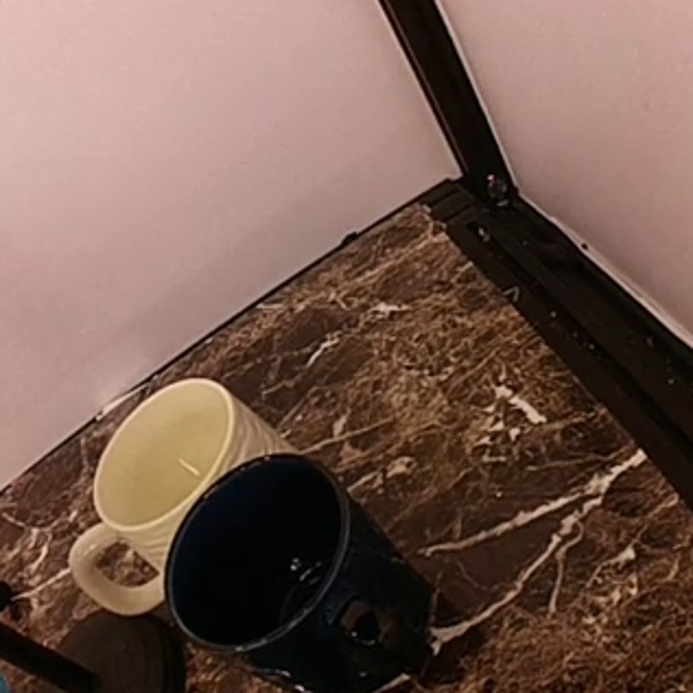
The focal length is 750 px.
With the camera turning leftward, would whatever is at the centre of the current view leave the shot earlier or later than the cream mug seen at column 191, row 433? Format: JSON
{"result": "earlier"}
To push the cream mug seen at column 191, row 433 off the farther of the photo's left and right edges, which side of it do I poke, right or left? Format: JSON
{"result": "left"}
